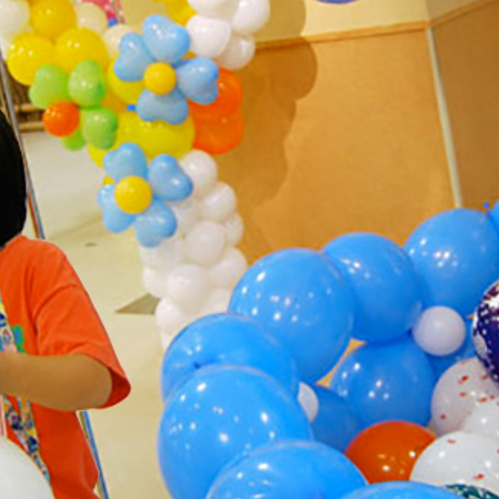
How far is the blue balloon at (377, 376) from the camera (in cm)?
297.9
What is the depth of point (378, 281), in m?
2.875
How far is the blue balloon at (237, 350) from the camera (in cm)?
235.4
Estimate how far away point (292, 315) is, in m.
2.631
